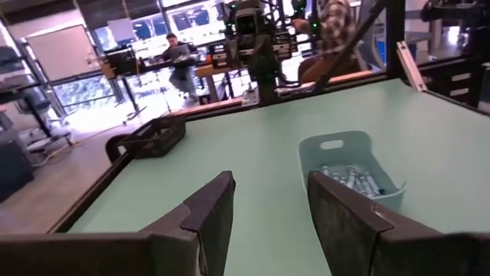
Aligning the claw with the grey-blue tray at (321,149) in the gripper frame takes 10.9 centimeters to the right and 9.5 centimeters down.
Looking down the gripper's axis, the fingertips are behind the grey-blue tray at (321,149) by 27.3 centimeters.
